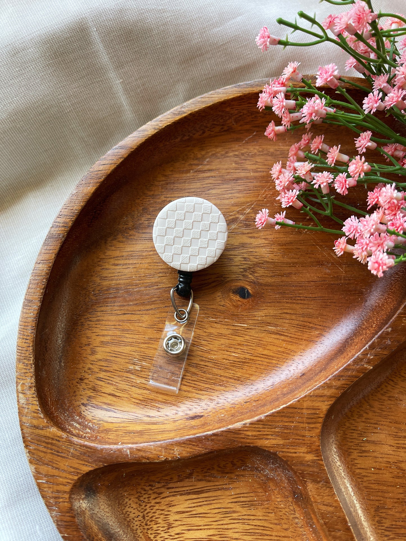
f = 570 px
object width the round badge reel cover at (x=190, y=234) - 1.4 inches
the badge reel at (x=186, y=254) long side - 3.6 inches
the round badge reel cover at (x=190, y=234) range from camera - 10.4 inches
